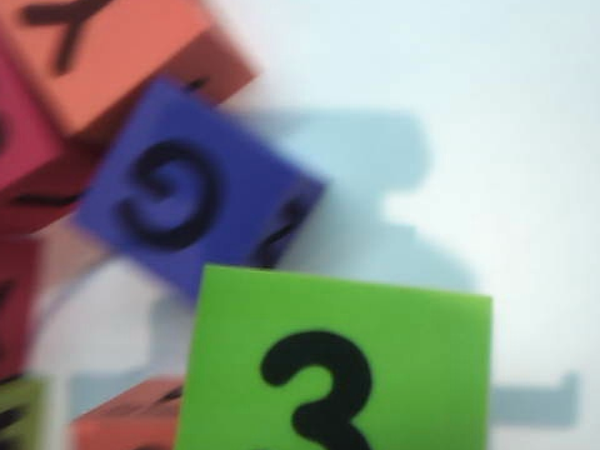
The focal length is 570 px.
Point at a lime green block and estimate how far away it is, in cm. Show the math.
Pixel: (333, 429)
Edges: (181, 408), (483, 438)
Size in the image = sqrt((483 - 181)^2 + (438 - 408)^2) = 303 px
Actual size: about 4.7 cm
Depth = focal length * actual size / size in the image = 570 * 4.7 / 303 = 8.8 cm
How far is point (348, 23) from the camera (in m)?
0.21
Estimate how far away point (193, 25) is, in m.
0.16
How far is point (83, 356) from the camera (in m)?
0.22
